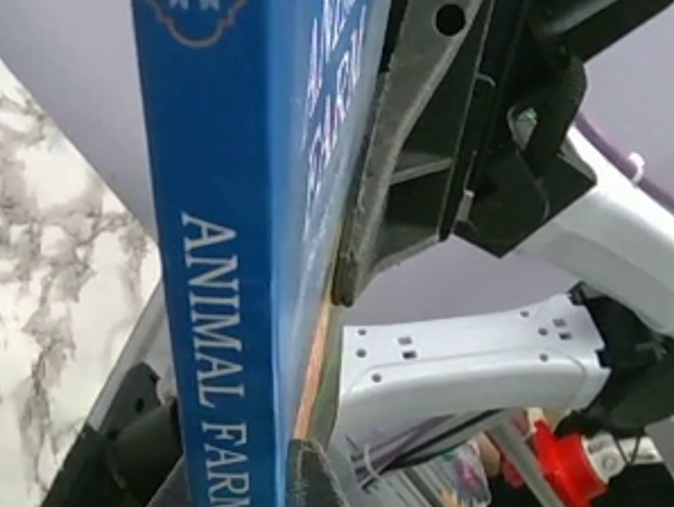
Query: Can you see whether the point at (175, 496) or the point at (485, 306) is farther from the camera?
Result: the point at (485, 306)
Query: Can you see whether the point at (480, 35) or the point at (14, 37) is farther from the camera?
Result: the point at (14, 37)
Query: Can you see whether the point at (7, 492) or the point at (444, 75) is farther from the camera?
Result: the point at (7, 492)
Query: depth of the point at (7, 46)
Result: 75.7 cm
